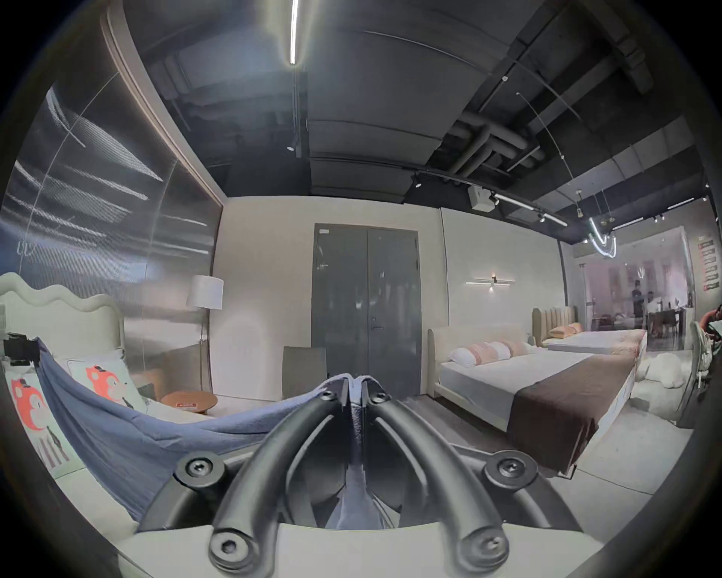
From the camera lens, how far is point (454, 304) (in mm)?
2900

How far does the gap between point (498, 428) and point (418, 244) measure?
244.6 centimetres

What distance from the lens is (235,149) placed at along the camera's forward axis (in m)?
2.643

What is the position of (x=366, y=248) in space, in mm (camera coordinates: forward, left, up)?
(2798, -72, 547)

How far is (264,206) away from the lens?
263.9 cm

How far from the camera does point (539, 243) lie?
11.292ft

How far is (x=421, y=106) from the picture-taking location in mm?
1303

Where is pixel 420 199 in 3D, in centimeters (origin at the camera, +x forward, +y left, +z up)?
(305.3, -92.6, 141.2)

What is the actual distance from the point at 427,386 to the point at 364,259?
193.6 centimetres

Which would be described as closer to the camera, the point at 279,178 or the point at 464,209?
the point at 279,178

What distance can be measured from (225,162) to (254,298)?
2374 mm

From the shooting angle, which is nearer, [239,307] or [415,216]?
[239,307]

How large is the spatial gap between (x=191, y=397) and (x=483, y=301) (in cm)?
378.8

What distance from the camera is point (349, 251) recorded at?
275.6 centimetres

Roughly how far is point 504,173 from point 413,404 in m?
4.176

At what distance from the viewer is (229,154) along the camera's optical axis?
2655mm

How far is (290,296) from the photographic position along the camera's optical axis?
2545 mm

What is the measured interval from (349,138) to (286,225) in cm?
140.9

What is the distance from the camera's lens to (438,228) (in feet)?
9.916

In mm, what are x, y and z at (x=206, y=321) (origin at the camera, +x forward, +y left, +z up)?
(2232, 1956, -400)

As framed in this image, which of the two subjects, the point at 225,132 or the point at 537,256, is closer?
the point at 225,132
